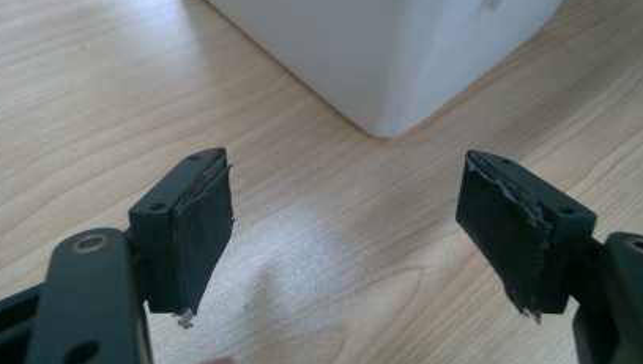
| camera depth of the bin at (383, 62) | 12.5 centimetres |
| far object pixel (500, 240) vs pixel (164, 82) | pixel (164, 82) |
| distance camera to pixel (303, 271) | 13.8 centimetres |
